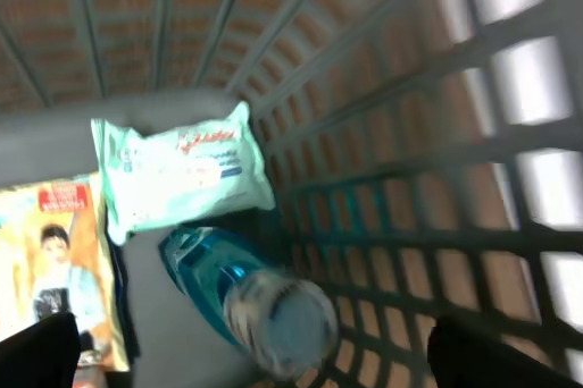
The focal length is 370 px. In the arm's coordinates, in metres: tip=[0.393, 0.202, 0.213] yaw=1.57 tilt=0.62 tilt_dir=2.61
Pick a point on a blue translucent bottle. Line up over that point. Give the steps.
Blue translucent bottle: at (275, 329)
Where the gripper would land: (162, 267)
Offset right in the image ≈ 0.016 m
Offset up in the image ≈ -0.005 m
Image right, in the arm's axes = (cos(yaw), sin(yaw)) = (cos(1.57), sin(1.57)) = (0.001, 1.000)
Image up, in the arm's axes = (-sin(yaw), cos(yaw)) = (-1.000, 0.001)
Move = offset right × image right + offset up × image up = 0.016 × (0.001, 1.000) + (-0.005) × (-1.000, 0.001) = (0.005, 0.016) m
New position = tip + move = (0.393, 0.202) + (0.005, 0.016) = (0.398, 0.218) m
Distance to move = √(0.005² + 0.016²) = 0.017 m
Lined up before the move (within 0.02 m)? 0.017 < 0.02, so yes
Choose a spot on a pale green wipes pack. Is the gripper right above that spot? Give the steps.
Pale green wipes pack: at (182, 175)
Where the gripper would land: (162, 267)
Offset right in the image ≈ 0.008 m
Offset up in the image ≈ 0.064 m
Image right, in the arm's axes = (cos(yaw), sin(yaw)) = (cos(1.57), sin(1.57)) = (0.001, 1.000)
Image up, in the arm's axes = (-sin(yaw), cos(yaw)) = (-1.000, 0.001)
Move = offset right × image right + offset up × image up = 0.008 × (0.001, 1.000) + 0.064 × (-1.000, 0.001) = (-0.064, 0.008) m
New position = tip + move = (0.393, 0.202) + (-0.064, 0.008) = (0.329, 0.210) m
Distance to move = √((-0.064)² + 0.008²) = 0.064 m
Lined up (within 0.02 m)? 0.064 ≥ 0.02, so no
